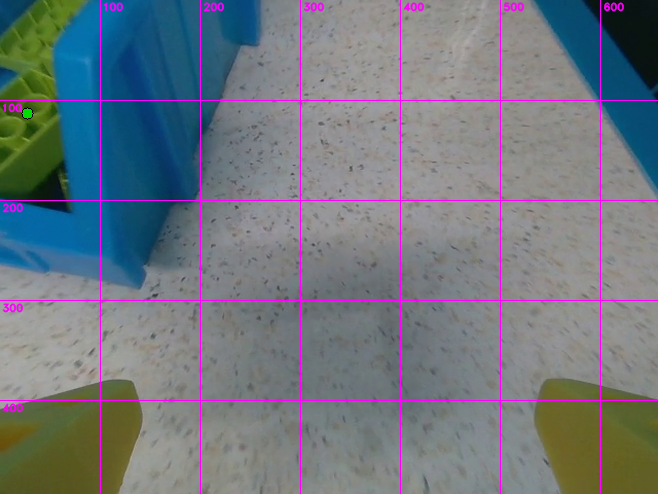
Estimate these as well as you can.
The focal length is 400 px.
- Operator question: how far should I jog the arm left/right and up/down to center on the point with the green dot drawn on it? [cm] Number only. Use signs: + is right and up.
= -13.6, +4.9
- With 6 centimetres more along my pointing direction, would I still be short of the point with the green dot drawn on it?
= yes
